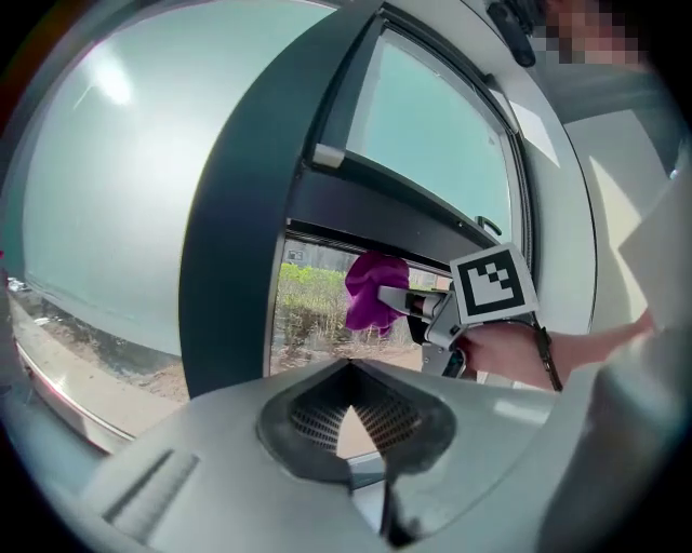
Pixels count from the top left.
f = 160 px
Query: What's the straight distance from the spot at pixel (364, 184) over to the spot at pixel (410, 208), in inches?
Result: 3.1
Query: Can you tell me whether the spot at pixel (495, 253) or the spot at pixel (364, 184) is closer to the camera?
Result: spot at pixel (495, 253)
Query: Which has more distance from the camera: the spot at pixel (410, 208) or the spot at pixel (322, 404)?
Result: spot at pixel (410, 208)
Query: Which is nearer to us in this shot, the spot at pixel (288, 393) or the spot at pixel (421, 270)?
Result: spot at pixel (288, 393)
